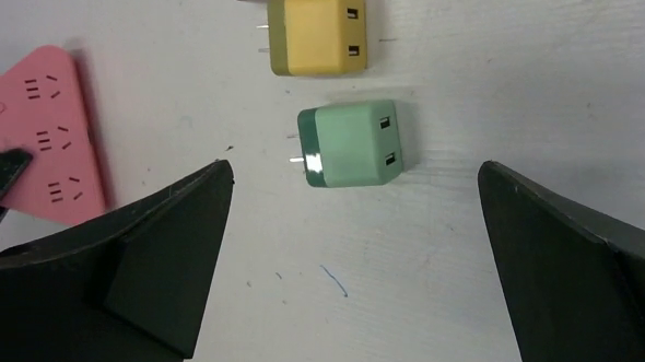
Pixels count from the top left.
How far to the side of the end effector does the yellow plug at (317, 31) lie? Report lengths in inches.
0.7 inches left
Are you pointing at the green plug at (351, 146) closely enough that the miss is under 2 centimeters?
no
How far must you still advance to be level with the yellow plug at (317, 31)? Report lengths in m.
approximately 0.081 meters
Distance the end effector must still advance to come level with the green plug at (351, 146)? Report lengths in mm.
approximately 39 millimeters
